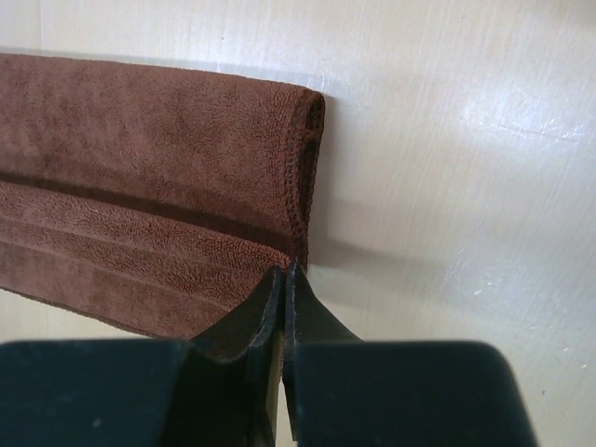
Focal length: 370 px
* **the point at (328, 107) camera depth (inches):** 6.6
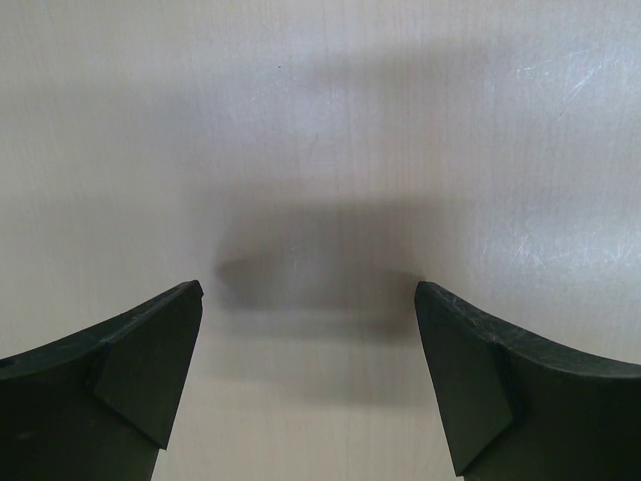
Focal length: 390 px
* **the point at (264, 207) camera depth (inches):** 6.0
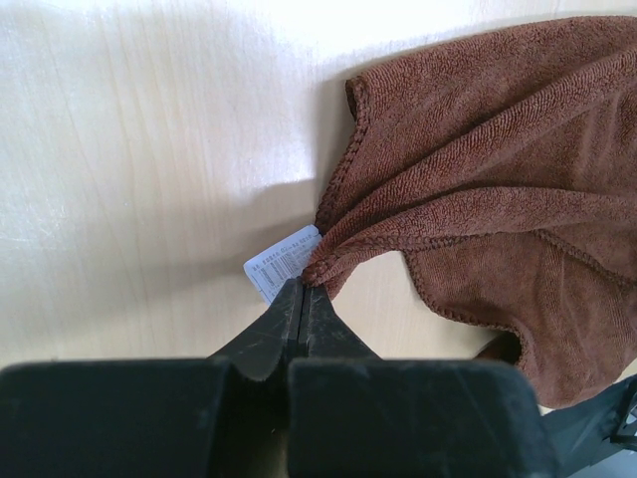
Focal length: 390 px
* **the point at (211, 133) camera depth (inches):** 5.4
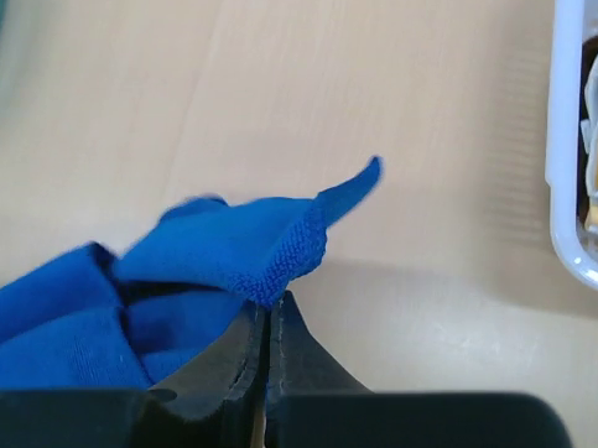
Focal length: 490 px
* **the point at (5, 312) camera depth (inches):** 12.4
